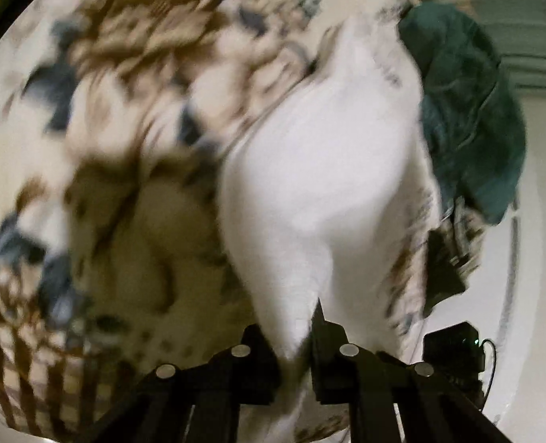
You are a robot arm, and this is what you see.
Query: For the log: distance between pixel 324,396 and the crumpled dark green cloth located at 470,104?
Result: 91.6cm
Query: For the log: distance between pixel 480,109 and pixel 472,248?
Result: 49.0cm
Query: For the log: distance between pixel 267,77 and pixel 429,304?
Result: 76.5cm
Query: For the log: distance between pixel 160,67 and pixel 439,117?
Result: 72.7cm
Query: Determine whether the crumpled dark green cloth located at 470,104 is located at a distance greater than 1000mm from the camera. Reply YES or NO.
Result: NO
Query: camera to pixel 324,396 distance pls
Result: 6.4cm
